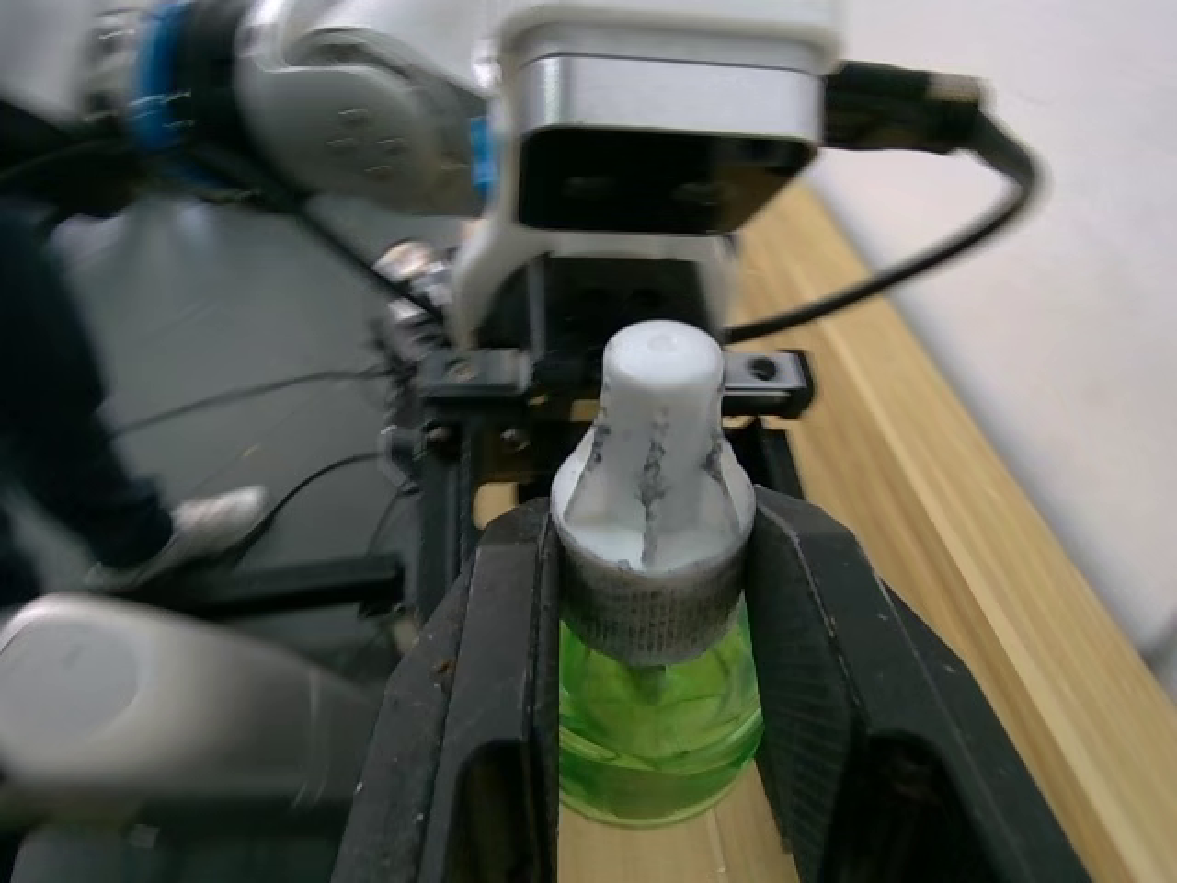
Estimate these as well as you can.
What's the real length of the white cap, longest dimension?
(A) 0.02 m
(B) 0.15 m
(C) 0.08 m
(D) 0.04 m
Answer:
(D) 0.04 m
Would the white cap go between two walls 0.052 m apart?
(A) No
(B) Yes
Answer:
(B) Yes
